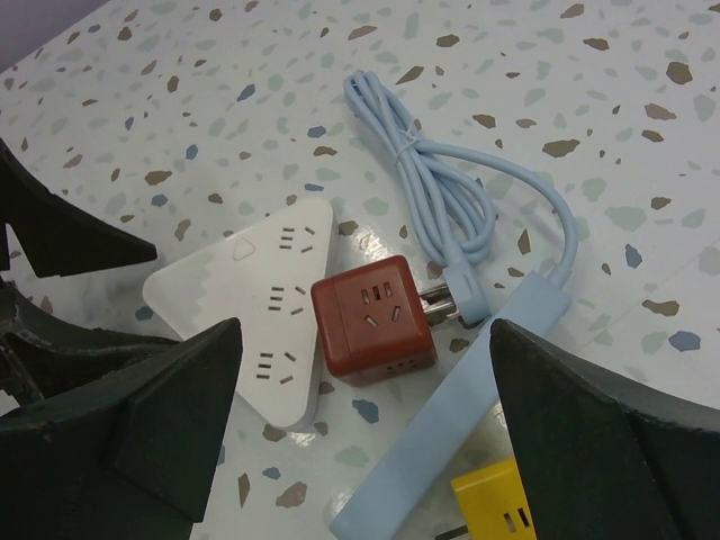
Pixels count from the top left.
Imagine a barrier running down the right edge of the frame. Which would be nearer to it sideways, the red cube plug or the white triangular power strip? the red cube plug
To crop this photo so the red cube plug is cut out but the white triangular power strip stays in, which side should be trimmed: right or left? right
